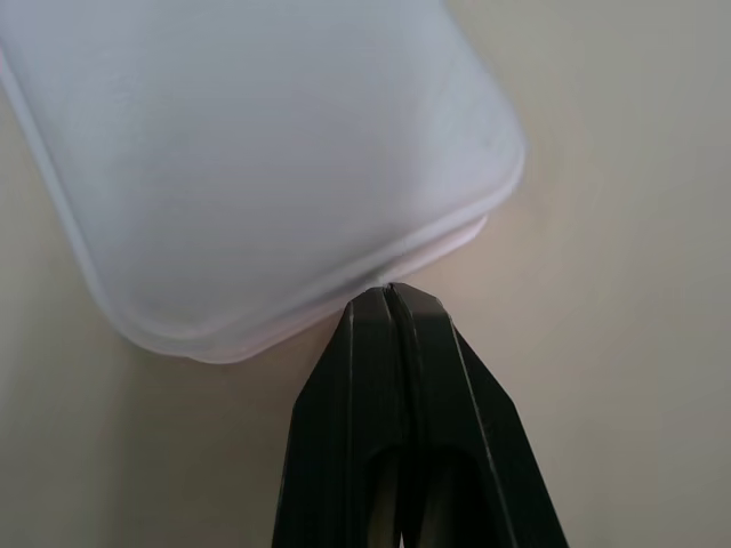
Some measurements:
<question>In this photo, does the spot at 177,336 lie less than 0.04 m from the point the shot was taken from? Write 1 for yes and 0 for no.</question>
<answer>0</answer>
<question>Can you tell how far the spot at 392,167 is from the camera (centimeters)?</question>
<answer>9.1 cm</answer>
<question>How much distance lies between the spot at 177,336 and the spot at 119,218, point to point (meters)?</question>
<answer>0.026 m</answer>
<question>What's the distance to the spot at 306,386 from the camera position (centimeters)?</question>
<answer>6.7 cm</answer>
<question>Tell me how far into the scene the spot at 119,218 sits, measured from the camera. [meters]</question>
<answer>0.086 m</answer>
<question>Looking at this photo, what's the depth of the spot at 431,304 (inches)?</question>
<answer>3.0 in</answer>
